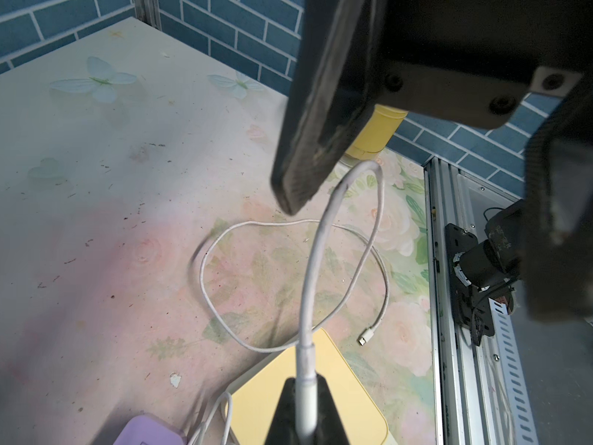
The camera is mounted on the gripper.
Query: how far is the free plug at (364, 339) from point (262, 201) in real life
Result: They're about 23.3 cm apart.
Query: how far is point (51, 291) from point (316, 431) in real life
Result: They're about 30.8 cm apart.
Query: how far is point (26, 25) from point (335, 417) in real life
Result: They're about 59.4 cm apart.
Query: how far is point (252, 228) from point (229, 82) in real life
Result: They're about 32.8 cm apart.
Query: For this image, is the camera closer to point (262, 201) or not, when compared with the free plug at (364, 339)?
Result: No.
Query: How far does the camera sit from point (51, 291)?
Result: 24.9 cm from the camera.
